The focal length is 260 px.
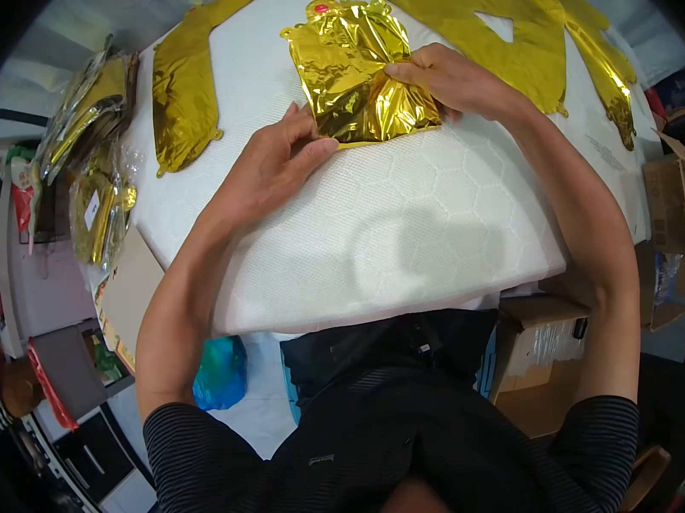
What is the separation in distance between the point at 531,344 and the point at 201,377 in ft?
3.70

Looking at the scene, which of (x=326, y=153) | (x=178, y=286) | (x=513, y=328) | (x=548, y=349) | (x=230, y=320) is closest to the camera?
(x=178, y=286)

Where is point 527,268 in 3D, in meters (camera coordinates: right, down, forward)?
(0.219, 0.011, 0.256)

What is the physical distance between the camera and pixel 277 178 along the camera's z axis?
22.0 centimetres

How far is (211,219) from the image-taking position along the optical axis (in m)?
0.21

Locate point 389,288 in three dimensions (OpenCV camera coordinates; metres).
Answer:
(0.050, 0.034, 0.275)

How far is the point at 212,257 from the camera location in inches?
9.06

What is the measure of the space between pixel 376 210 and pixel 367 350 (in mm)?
269

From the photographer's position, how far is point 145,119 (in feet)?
0.99

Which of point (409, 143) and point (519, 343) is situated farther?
point (519, 343)

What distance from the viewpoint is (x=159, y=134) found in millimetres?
300

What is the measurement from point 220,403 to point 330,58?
0.98 m

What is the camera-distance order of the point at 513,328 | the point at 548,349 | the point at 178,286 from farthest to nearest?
1. the point at 548,349
2. the point at 513,328
3. the point at 178,286

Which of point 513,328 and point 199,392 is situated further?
point 199,392

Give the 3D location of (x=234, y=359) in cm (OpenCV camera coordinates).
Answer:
(-42.8, 39.9, 92.1)

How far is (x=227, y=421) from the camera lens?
101.0 centimetres

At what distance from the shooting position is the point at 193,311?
230 millimetres

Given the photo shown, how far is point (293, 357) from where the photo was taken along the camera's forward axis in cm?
51.6

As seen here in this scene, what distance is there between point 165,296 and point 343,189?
0.697 feet

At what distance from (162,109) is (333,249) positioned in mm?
359

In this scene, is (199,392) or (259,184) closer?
(259,184)

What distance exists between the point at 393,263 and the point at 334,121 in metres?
0.16

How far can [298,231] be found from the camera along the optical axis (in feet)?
0.93
